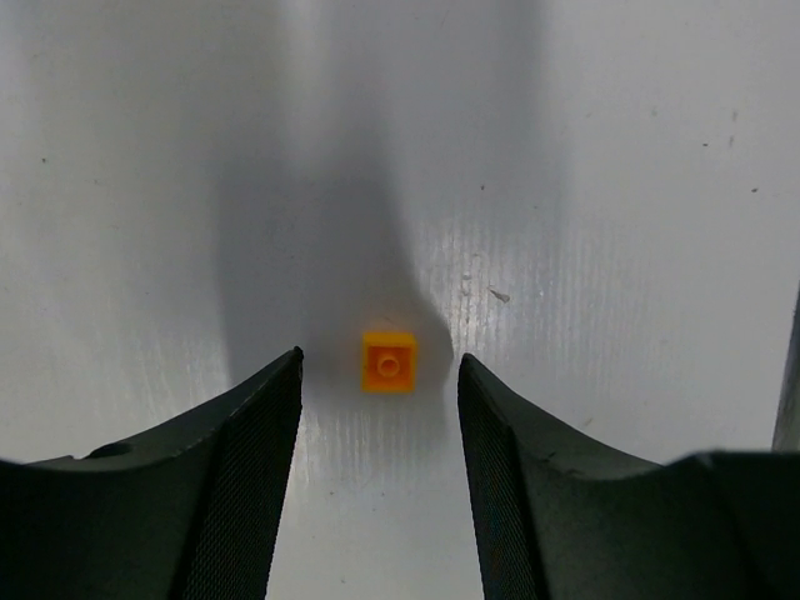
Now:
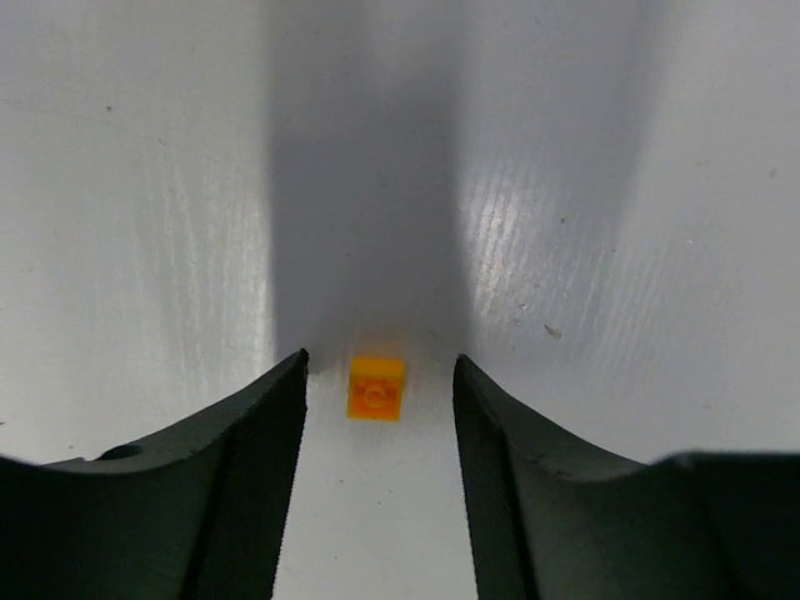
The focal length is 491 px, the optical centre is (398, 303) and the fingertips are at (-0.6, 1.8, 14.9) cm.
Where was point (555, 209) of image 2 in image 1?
[475, 181]
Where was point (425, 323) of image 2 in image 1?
[379, 308]
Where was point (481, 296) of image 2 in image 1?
[425, 273]
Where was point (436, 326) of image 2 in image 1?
[390, 310]
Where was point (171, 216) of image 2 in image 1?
[116, 250]
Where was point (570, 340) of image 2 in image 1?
[518, 302]
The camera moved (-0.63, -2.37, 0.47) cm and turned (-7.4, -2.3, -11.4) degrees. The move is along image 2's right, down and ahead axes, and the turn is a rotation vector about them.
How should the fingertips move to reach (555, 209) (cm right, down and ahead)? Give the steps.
In image 1: (475, 181)
Lens distortion: small
With the camera's turn undone = (475, 181) rotated by (7.4, 2.3, 11.4) degrees = (529, 131)
Disparity in y = 131 - 209 = -78 px
Pixels from centre = 131 - 303 = -172 px
Depth = (focal length * move down - pixels from centre * move ahead) / disparity = (491 * (-2.37) - (-172) * 0.47) / (-78) = (-1163.67 - (-80.84)) / (-78) = -1082.83 / (-78) = 13.9 cm
Right of the camera = (x - centre x) * depth / focal length = (555 - 398) * 13.9 / 491 = 4.4 cm
Down from the camera = (y - centre y) * depth / focal length = (209 - 303) * 13.9 / 491 = -2.7 cm
From the fingertips = (right, down, depth) - fingertips = (4.4, -2.7, 13.9) - (-0.6, 1.8, 14.9) = (5.0, -4.5, -1.0) cm
Between the fingers? no
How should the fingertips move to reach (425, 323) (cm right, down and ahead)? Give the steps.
In image 1: (379, 308)
Lens distortion: small
With the camera's turn undone = (379, 308) rotated by (7.4, 2.3, 11.4) degrees = (404, 243)
Disparity in y = 243 - 323 = -80 px
Pixels from centre = 243 - 303 = -60 px
Depth = (focal length * move down - pixels from centre * move ahead) / disparity = (491 * (-2.37) - (-60) * 0.47) / (-80) = (-1163.67 - (-28.2)) / (-80) = -1135.47 / (-80) = 14.2 cm
Right of the camera = (x - centre x) * depth / focal length = (425 - 398) * 14.2 / 491 = 0.8 cm
Down from the camera = (y - centre y) * depth / focal length = (323 - 303) * 14.2 / 491 = 0.6 cm
From the fingertips = (right, down, depth) - fingertips = (0.8, 0.6, 14.2) - (-0.6, 1.8, 14.9) = (1.4, -1.2, -0.7) cm
Between the fingers? maybe
